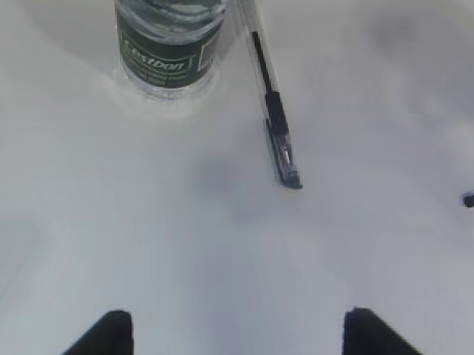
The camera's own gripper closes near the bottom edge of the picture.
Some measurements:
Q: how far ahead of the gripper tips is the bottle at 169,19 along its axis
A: 16.1 centimeters.
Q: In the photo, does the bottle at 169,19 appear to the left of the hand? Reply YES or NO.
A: YES.
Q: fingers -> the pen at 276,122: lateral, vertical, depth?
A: Right: 2.8 centimeters / up: 0.7 centimeters / forward: 23.9 centimeters.
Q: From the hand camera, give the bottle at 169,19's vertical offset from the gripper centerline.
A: Up: 7.1 centimeters.
